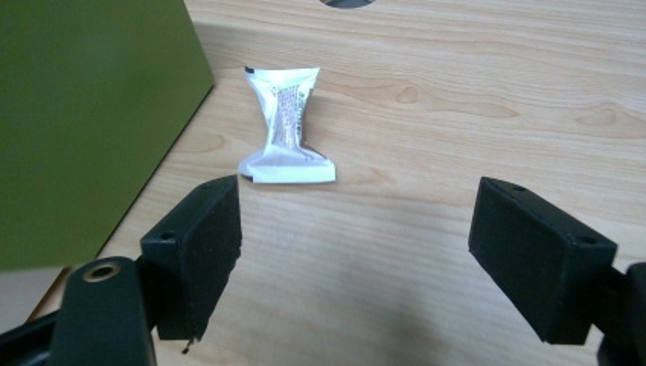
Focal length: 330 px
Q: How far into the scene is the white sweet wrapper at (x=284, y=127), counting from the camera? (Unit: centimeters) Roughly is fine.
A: Approx. 16 centimeters
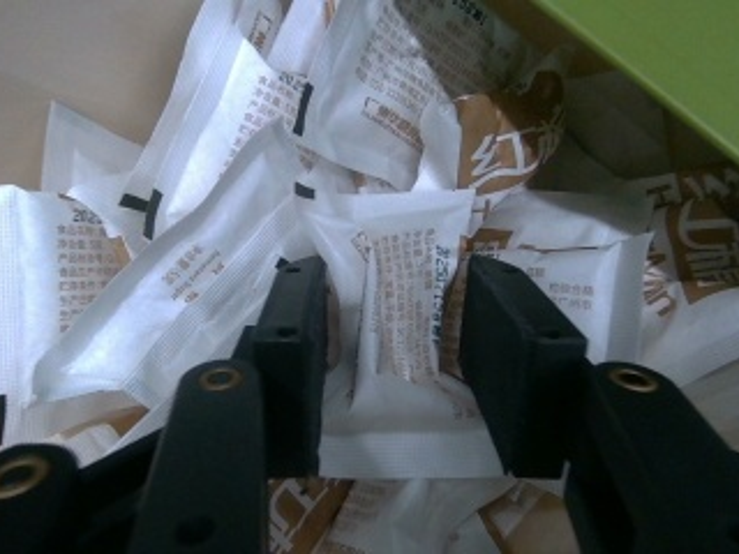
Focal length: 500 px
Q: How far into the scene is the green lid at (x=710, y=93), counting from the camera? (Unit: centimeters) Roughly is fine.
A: Approx. 8 centimeters
